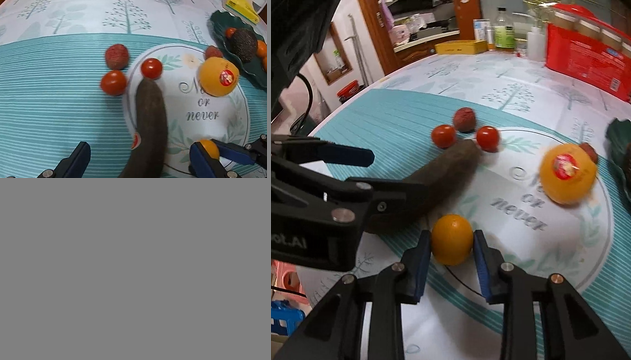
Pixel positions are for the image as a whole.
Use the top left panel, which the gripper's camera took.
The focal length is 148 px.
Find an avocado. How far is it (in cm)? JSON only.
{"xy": [245, 44], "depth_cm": 19.4}
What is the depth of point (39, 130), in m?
0.137
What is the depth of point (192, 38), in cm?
23.4
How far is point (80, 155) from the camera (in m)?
0.093
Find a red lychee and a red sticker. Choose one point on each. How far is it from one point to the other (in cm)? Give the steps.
Red lychee: pixel (116, 56), depth ≈ 16.2 cm
Red sticker: pixel (227, 77), depth ≈ 14.8 cm
Difference across the image ≈ 13.2 cm
Depth difference = 16.2 - 14.8 = 1.4 cm
Straight-line distance = √(difference across the image² + depth difference²) = √(13.2² + 1.4²) = 13.3 cm
